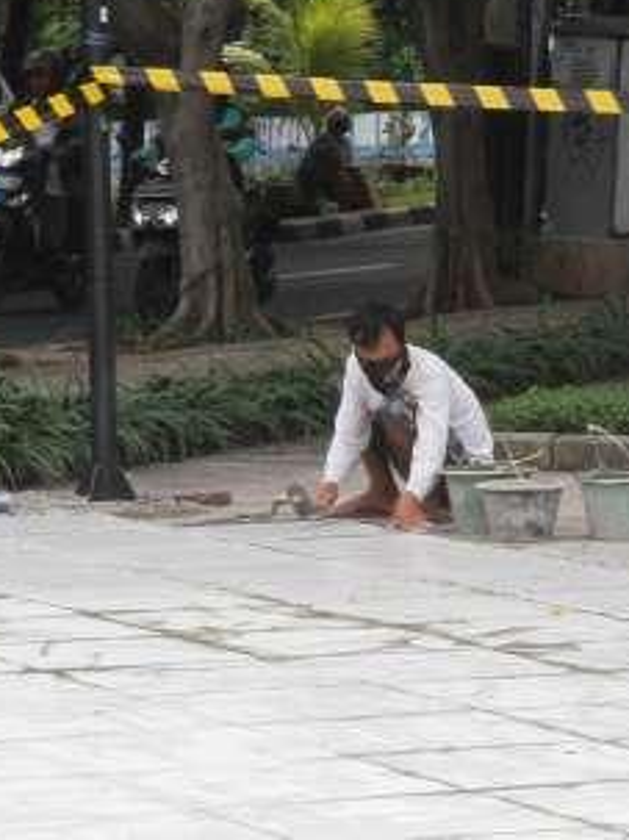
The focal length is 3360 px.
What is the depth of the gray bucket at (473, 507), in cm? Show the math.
Opposite edges: (479, 467), (479, 537)
Physical span ≈ 27.3 cm
Span in the image = 537 - 467 = 70 px
Distance = focal length * physical span / span in the image = 3360 * 27.3 / 70 = 1310.4 cm
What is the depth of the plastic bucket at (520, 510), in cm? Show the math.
Opposite edges: (480, 496), (562, 496)
Physical span ≈ 31.3 cm
Span in the image = 562 - 480 = 82 px
Distance = focal length * physical span / span in the image = 3360 * 31.3 / 82 = 1282.5 cm
